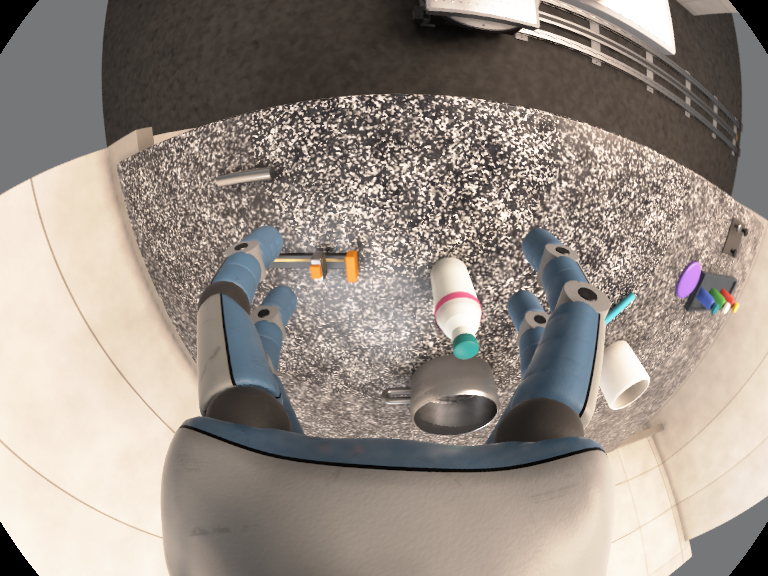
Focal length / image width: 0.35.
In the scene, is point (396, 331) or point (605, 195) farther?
point (396, 331)

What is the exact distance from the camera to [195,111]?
959mm

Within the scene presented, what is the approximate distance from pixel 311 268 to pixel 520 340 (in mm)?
332

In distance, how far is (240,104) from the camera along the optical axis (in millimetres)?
960

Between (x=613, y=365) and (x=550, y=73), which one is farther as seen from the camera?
(x=550, y=73)

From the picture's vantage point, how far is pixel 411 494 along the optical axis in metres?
0.025

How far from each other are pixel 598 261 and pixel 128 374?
1.068 meters

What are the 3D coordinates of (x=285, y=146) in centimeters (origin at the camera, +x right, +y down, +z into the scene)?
(-14.2, -20.3, 33.5)

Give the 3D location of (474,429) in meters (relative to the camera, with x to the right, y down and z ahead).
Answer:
(0.205, 0.321, 0.534)

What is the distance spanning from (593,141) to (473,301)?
0.319 m

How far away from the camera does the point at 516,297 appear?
0.438 ft

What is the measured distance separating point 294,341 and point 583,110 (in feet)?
4.955

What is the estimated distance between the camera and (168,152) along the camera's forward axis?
33.2 centimetres

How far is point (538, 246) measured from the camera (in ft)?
0.347

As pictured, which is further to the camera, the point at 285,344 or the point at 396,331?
the point at 285,344

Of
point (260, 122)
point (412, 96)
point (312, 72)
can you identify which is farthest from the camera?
point (312, 72)

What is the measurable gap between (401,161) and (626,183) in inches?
15.26

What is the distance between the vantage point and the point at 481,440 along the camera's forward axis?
2.503 ft

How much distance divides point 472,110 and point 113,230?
76.2 centimetres

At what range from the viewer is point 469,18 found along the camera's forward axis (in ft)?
1.832

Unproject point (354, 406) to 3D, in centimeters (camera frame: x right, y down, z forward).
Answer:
(-7.9, 31.6, 67.3)

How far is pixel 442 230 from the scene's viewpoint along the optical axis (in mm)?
392

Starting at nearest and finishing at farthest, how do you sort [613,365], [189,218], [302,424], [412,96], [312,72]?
[412,96], [189,218], [613,365], [302,424], [312,72]
